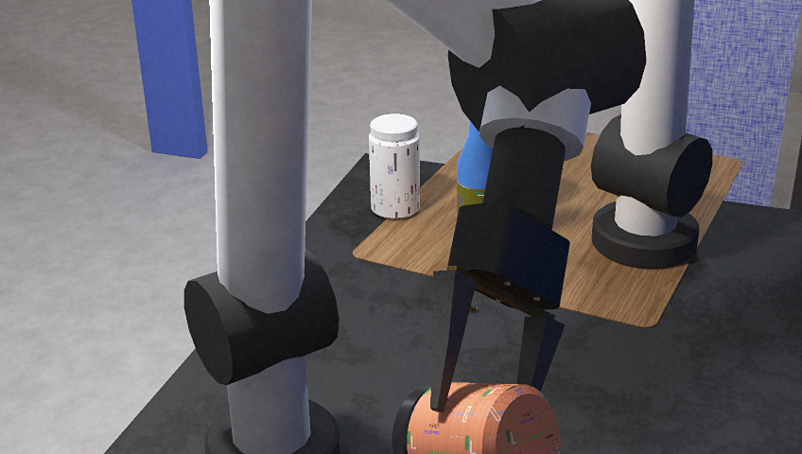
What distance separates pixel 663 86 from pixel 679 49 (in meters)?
0.049

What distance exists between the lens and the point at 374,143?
5.117 ft

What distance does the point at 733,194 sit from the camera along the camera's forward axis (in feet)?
9.144

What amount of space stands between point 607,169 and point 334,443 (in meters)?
0.556

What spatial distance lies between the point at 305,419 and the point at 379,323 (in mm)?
276

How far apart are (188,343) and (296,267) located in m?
1.498

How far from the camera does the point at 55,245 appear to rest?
9.336ft

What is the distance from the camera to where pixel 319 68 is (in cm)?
391.2

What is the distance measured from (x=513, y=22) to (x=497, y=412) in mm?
278

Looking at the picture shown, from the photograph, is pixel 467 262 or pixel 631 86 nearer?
pixel 467 262

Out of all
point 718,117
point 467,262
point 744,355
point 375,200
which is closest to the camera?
point 467,262

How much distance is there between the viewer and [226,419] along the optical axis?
1166mm

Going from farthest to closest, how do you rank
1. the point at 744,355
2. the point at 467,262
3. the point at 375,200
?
the point at 375,200 → the point at 744,355 → the point at 467,262

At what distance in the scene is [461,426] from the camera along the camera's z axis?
74.3 centimetres

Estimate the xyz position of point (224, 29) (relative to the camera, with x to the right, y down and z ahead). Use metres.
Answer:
(-0.135, -0.151, 0.865)

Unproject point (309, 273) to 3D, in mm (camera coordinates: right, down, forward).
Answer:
(-85, 44, 1056)

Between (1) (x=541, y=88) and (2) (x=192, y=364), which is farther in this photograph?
(2) (x=192, y=364)

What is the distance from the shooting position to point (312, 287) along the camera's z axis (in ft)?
3.447

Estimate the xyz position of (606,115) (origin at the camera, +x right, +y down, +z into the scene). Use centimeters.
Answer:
(63.9, -34.5, 351.0)

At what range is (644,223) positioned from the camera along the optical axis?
4.851ft

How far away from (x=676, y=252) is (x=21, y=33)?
343.2 cm

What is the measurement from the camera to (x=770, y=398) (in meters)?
1.238

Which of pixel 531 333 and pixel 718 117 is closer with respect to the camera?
pixel 531 333
